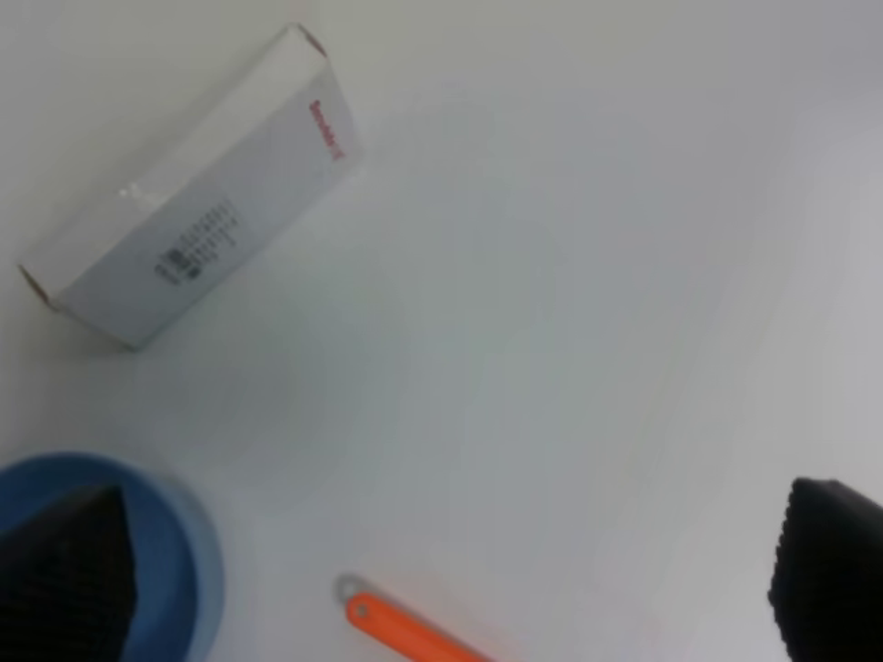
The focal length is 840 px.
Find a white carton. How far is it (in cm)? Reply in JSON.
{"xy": [124, 268], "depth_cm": 34.4}
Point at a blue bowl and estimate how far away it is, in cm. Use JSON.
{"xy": [180, 573], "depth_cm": 36.9}
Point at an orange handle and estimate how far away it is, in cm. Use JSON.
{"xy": [375, 617], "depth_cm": 34.9}
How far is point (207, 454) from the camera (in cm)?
38.8
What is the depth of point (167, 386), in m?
0.396
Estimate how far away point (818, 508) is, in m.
0.110
